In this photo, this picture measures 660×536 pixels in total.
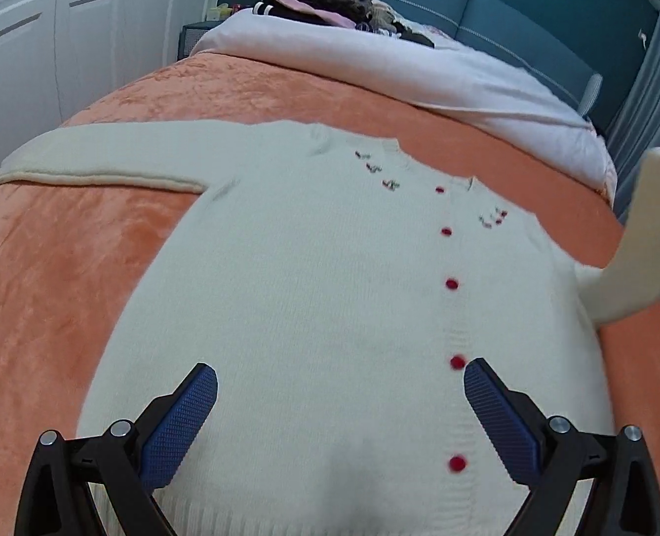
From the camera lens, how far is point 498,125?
745 millimetres

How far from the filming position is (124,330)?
16.5 centimetres

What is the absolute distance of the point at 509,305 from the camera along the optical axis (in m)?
0.28

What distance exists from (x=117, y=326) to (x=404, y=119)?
64.2cm

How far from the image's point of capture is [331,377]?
192mm

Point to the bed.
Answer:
(67, 269)

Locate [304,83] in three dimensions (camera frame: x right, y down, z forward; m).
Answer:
(-0.060, -0.422, 0.600)

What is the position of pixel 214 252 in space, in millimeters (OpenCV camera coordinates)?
(-91, -12, 228)

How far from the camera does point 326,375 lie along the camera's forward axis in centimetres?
19.2

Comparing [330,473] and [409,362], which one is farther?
[409,362]

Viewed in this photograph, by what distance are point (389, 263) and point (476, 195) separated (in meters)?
0.25

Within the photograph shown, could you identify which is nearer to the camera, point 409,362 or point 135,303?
point 135,303

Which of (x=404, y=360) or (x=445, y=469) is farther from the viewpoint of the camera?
(x=404, y=360)

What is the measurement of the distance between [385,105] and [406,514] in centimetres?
73.1

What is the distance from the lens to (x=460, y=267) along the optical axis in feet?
0.98

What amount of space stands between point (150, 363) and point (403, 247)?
0.24 m

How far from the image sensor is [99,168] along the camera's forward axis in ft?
0.82

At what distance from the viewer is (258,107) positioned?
0.45m
